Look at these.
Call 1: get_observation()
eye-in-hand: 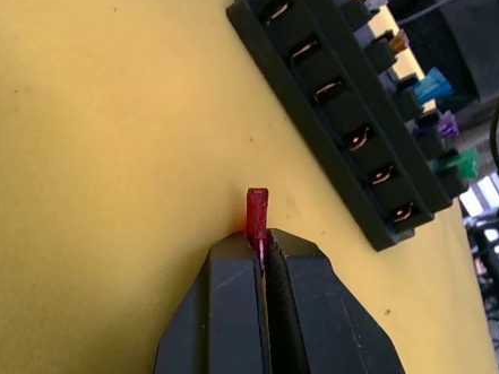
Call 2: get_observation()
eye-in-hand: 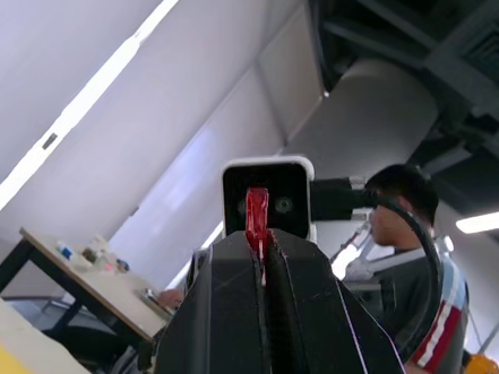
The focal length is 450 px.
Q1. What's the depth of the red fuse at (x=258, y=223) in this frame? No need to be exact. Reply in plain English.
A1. Maybe 101 mm.

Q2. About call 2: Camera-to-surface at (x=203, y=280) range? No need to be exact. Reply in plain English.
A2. 74 mm.

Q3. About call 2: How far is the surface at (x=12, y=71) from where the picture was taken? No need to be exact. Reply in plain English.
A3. Close to 1149 mm.

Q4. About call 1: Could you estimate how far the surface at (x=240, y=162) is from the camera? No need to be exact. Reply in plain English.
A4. Around 116 mm.

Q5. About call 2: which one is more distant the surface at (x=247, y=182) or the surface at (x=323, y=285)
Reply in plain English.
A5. The surface at (x=247, y=182) is farther.

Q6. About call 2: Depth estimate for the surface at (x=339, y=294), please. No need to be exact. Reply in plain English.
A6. 72 mm, roughly.

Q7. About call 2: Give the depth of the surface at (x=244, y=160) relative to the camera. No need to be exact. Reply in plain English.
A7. 233 mm, roughly.

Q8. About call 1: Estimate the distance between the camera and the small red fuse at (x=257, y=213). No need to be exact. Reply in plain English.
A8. 97 mm or so.

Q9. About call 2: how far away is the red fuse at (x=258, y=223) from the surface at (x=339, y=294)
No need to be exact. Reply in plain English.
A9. It's about 33 mm.

